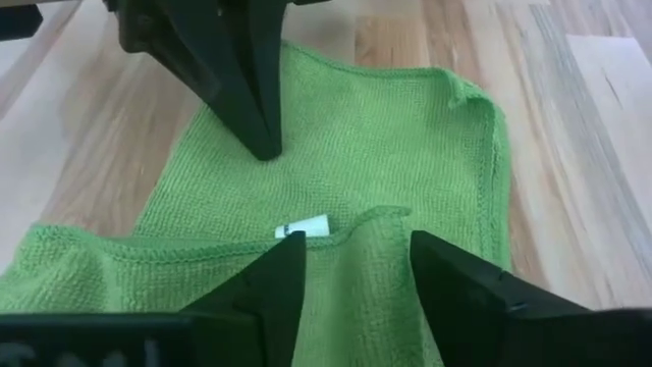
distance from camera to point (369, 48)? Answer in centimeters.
That's 19.8 centimeters.

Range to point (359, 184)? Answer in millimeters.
152 millimeters or so.

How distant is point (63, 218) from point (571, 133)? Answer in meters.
I get 0.247 meters.

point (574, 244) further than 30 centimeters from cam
No

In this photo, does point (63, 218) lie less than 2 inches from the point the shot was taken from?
No

